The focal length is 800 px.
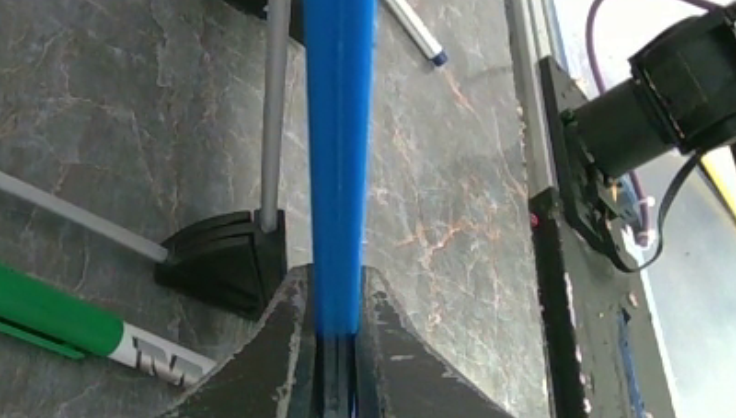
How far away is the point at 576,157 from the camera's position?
595 millimetres

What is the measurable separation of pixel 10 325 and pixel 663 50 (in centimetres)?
48.0

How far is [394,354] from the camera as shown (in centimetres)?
9.8

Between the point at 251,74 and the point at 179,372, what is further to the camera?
the point at 251,74

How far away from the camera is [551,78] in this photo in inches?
25.33

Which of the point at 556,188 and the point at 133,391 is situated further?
the point at 556,188

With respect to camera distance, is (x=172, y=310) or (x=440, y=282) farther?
(x=440, y=282)

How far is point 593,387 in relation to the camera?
0.445 meters

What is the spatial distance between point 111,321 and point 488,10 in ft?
1.641

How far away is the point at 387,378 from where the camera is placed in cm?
9.1

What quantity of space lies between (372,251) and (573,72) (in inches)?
18.78

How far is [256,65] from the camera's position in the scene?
0.337 meters

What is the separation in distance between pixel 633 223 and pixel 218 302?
45.2cm

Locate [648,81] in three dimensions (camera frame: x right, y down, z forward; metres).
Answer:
(0.198, -0.090, 0.564)

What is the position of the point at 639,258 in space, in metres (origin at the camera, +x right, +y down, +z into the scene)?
(0.207, 0.038, 0.615)

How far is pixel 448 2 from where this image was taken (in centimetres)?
57.1

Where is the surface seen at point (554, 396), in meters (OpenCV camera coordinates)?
(0.097, 0.098, 0.423)

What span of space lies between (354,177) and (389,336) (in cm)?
3.2

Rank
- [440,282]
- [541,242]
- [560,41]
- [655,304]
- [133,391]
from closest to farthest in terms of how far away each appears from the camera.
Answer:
[133,391] → [440,282] → [541,242] → [655,304] → [560,41]

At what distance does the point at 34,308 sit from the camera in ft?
0.636

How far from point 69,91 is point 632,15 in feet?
2.552

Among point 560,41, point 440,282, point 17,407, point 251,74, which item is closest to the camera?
point 17,407

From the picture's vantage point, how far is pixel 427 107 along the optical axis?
45.7cm
